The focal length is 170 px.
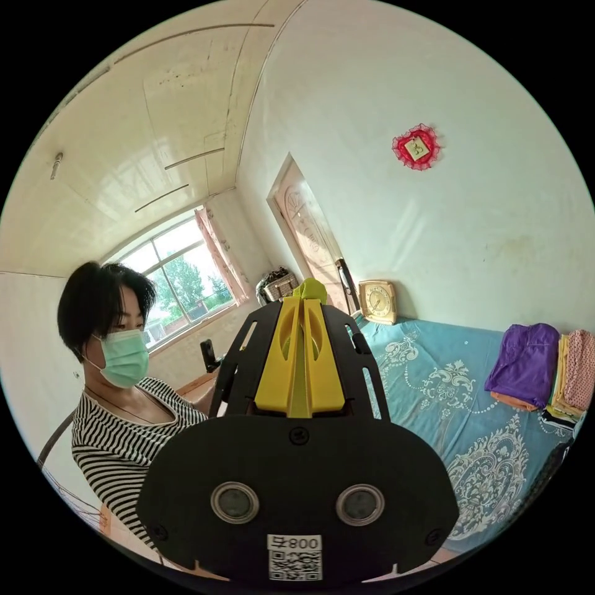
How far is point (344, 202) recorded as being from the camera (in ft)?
4.984

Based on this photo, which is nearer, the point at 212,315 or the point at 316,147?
the point at 316,147

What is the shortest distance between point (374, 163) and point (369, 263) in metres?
0.940

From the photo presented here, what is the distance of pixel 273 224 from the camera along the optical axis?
3145 mm

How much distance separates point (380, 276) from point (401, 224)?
583 mm

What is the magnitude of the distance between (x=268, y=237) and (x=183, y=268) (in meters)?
2.254

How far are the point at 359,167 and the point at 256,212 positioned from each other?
2.865 m

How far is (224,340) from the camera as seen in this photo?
3.858 meters

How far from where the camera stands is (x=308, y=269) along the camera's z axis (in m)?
3.083

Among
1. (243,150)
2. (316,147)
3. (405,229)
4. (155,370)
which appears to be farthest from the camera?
(155,370)

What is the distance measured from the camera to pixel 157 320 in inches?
134.62

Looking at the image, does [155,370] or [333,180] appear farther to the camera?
[155,370]

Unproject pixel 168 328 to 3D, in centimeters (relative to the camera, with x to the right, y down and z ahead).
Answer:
(-319.7, 66.1, 352.6)

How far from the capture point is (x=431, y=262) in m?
1.063

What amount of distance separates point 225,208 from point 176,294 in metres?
2.437

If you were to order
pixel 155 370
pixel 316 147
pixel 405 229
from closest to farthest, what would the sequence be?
pixel 405 229, pixel 316 147, pixel 155 370

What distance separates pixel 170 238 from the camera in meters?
3.512

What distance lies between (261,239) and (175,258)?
2226 millimetres

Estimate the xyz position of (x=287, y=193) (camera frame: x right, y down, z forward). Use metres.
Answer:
(-0.178, -1.691, 2.403)

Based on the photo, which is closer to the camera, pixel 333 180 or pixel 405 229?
pixel 405 229

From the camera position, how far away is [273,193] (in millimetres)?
2707

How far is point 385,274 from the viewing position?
1529 mm

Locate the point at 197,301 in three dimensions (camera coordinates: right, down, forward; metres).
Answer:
(-2.468, -0.007, 3.817)
